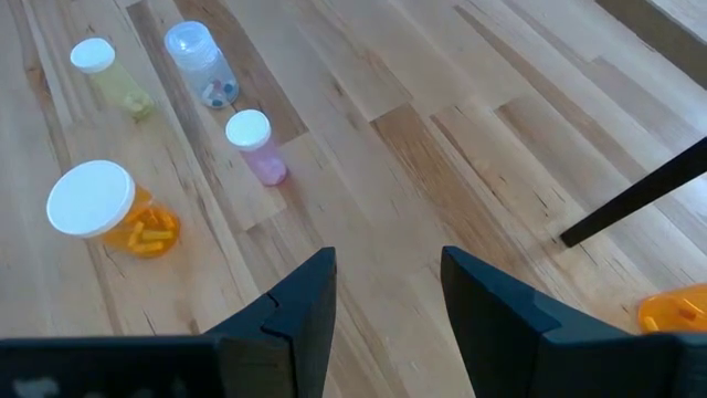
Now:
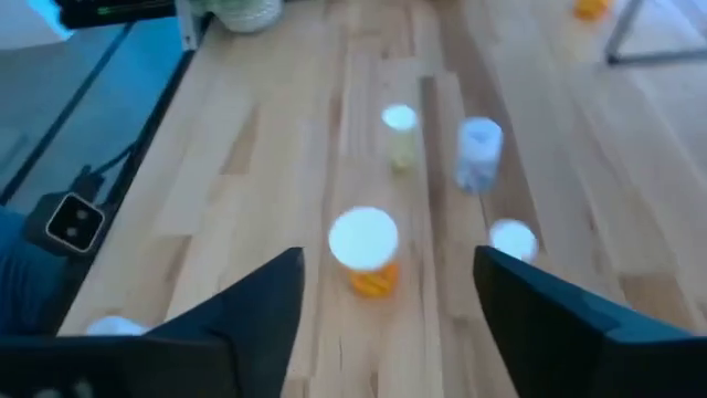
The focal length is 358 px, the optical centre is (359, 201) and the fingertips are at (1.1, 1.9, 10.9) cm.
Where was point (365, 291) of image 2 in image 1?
[150, 251]
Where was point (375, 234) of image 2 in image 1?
[103, 188]
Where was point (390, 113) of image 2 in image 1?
[78, 52]
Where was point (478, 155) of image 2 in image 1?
[196, 61]
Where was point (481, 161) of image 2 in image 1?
[209, 68]
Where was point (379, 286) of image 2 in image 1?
[161, 240]
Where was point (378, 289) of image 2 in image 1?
[161, 242]
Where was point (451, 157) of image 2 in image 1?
[187, 78]
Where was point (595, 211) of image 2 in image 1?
[338, 77]
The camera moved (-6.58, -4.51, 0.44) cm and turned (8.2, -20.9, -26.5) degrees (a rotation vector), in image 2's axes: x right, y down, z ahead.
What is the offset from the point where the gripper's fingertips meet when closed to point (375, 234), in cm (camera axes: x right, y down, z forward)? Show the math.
Same point in image 1: (103, 188)
Lens distortion: small
Without the rotation = (103, 188) rotated by (-8.2, 20.9, 26.5) degrees = (279, 168)
Parallax in x = 279 - 375 = -96 px
Pixels from centre = 279 - 359 = -80 px
Depth = (focal length * move right - pixels from centre * move ahead) / parallax = (358 * (-6.58) - (-80) * 0.44) / (-96) = (-2355.64 - (-35.2)) / (-96) = -2320.44 / (-96) = 24.2 cm
Right of the camera = (x - centre x) * depth / focal length = (375 - 359) * 24.2 / 358 = 1.1 cm
Down from the camera = (y - centre y) * depth / focal length = (234 - 201) * 24.2 / 358 = 2.2 cm
Offset = (right, down, depth) - fingertips = (1.1, 2.2, 24.2) - (1.1, 1.9, 10.9) = (0.0, 0.3, 13.3) cm
Is that point where the fingertips would close? no
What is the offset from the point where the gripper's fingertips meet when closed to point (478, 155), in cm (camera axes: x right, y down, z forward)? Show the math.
Same point in image 1: (196, 61)
Lens distortion: small
Without the rotation = (196, 61) rotated by (-8.2, 20.9, 26.5) degrees = (395, 99)
Parallax in x = 395 - 478 = -83 px
Pixels from centre = 395 - 359 = 36 px
Depth = (focal length * move right - pixels from centre * move ahead) / parallax = (358 * (-6.58) - 36 * 0.44) / (-83) = (-2355.64 - 15.84) / (-83) = -2371.48 / (-83) = 28.6 cm
Right of the camera = (x - centre x) * depth / focal length = (478 - 359) * 28.6 / 358 = 9.5 cm
Down from the camera = (y - centre y) * depth / focal length = (155 - 201) * 28.6 / 358 = -3.7 cm
Offset = (right, down, depth) - fingertips = (9.5, -3.7, 28.6) - (1.1, 1.9, 10.9) = (8.4, -5.6, 17.7) cm
Is that point where the fingertips would close? no
